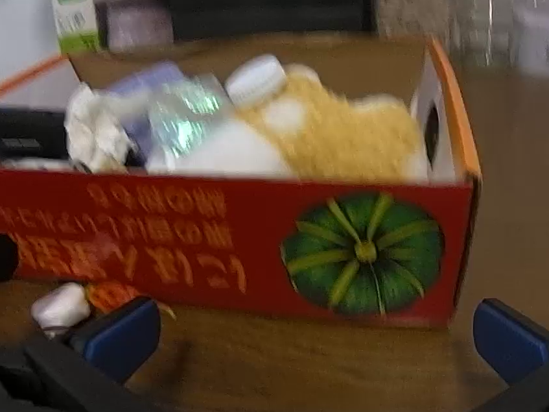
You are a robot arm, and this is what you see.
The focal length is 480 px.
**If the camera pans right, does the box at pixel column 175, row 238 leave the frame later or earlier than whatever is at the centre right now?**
Earlier.

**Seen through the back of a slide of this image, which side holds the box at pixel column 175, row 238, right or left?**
Right.

